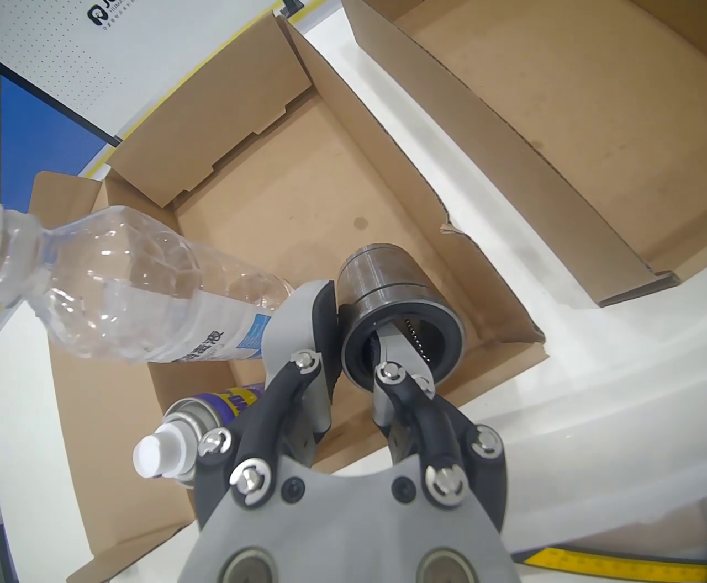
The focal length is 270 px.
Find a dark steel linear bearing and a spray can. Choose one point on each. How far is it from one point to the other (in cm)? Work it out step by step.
Dark steel linear bearing: pixel (397, 298), depth: about 10.9 cm
Spray can: pixel (188, 425), depth: about 11.8 cm
Difference across the image: about 11.1 cm
Depth difference = 11.8 - 10.9 = 0.9 cm
Straight-line distance = sqrt(difference across the image^2 + depth difference^2) = sqrt(11.1^2 + 0.9^2) = 11.1 cm
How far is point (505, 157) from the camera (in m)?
0.152
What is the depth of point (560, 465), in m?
0.152
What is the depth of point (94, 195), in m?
0.248
